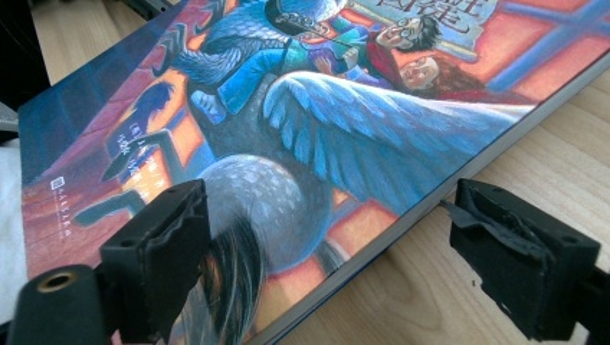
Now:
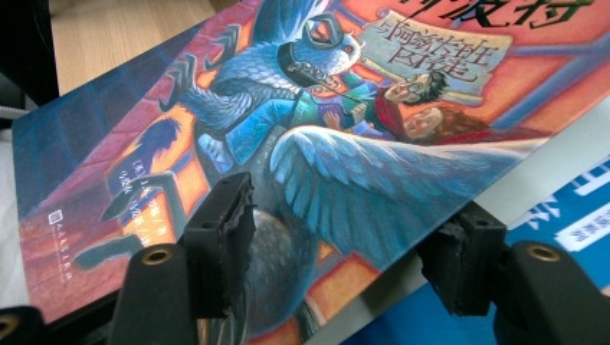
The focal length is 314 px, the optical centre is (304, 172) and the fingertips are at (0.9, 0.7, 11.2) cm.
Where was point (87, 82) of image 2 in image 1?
[84, 64]
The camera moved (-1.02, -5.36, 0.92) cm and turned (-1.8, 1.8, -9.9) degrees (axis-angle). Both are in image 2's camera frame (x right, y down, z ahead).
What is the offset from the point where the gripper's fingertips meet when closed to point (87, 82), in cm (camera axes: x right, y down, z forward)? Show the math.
Match in image 1: (84, 64)
Lens distortion: small
With the camera's turn undone = (84, 64) rotated by (1.8, -1.8, 9.9) degrees = (90, 12)
Shift in y = 12 - 82 = -70 px
Pixels from centre = 12 - 172 = -160 px
Depth = (focal length * move down - pixels from centre * move ahead) / shift = (314 * (-5.36) - (-160) * 0.92) / (-70) = (-1683.04 - (-147.2)) / (-70) = -1535.84 / (-70) = 21.9 cm
Right of the camera ≈ -15.3 cm
Down from the camera ≈ -6.3 cm
Offset = (right, down, depth) - fingertips = (-15.3, -6.3, 21.9) - (0.9, 0.7, 11.2) = (-16.2, -7.0, 10.7) cm
Between the fingers? no
